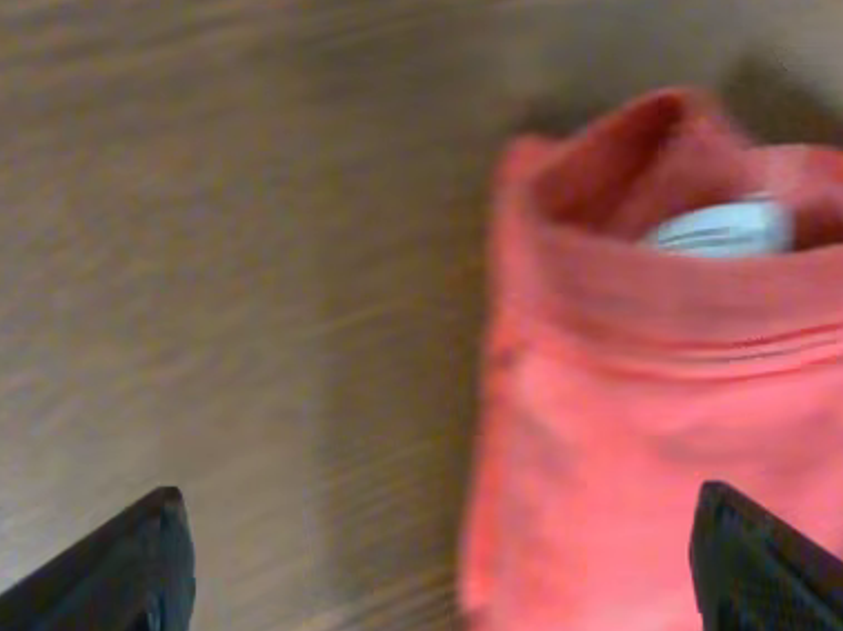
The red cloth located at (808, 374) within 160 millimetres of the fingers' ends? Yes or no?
Yes

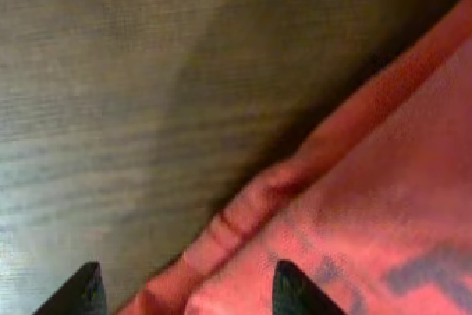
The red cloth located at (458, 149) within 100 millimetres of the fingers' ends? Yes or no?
Yes

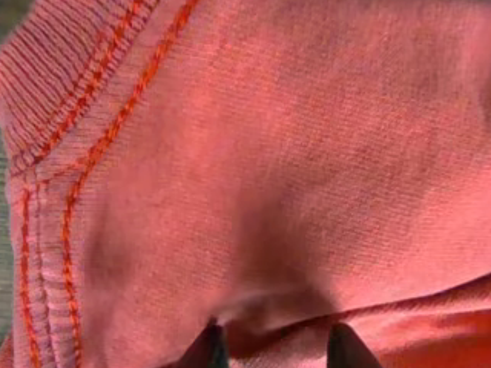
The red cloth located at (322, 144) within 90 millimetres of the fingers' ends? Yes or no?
Yes

